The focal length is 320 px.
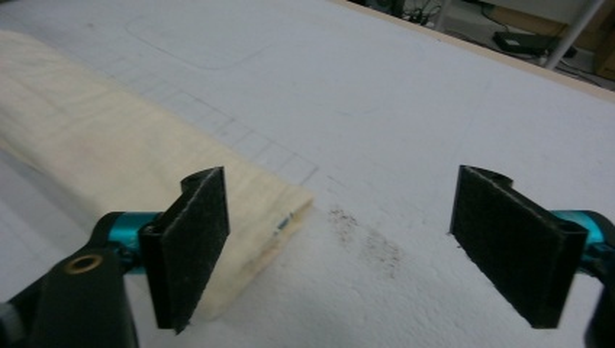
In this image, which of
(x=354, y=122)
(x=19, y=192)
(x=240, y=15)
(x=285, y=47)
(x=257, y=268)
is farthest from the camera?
(x=240, y=15)

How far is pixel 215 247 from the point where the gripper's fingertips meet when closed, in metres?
0.043

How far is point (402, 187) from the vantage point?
0.212 meters

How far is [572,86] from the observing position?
0.336 m

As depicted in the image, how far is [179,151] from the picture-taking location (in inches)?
7.56

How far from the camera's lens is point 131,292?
14.8cm

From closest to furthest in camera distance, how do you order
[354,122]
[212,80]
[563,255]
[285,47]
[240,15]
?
[563,255]
[354,122]
[212,80]
[285,47]
[240,15]

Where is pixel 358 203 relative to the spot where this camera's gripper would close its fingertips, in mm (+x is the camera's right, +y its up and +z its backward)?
(24, -13, -87)

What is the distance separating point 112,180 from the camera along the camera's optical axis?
0.169 metres

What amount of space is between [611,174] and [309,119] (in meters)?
0.234

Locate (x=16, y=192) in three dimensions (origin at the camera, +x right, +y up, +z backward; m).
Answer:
(-0.170, -0.011, -0.183)

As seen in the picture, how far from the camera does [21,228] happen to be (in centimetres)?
16.8

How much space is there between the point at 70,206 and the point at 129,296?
0.239 ft

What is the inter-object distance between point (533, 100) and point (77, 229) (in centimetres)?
37.8

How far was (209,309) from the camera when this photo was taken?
0.145 m

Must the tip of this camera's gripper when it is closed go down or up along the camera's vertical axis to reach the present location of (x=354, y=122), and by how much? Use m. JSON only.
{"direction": "up", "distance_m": 0.047}

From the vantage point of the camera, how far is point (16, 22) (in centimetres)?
31.3

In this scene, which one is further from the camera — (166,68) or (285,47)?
(285,47)

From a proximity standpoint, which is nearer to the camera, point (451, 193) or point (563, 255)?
point (563, 255)

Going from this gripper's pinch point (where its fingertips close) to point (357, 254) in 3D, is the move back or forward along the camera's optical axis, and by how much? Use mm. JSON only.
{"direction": "forward", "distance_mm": 63}

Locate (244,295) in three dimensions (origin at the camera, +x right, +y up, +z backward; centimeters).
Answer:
(-3.1, -6.0, -15.5)

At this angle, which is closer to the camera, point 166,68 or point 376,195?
point 376,195

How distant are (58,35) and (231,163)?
258mm

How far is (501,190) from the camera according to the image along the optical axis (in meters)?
0.080

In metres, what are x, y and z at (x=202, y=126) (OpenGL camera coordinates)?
(-0.078, 0.035, -0.234)

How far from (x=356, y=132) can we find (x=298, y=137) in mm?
46
